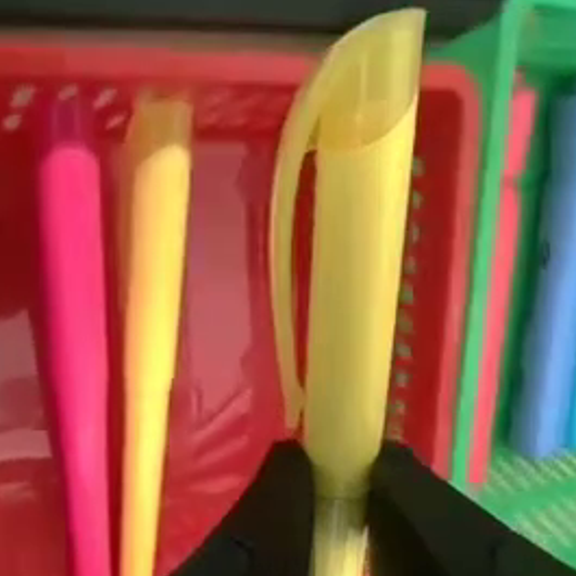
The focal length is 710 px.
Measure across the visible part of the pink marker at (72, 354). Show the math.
Actual size ≈ 1.2 cm
Endpoints: (46, 356), (107, 353)
Size in pixels = √((107 - 46)² + (356 - 353)²) = 61 px
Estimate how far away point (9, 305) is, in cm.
16.3
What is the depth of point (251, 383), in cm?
20.0
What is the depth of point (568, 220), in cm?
21.2
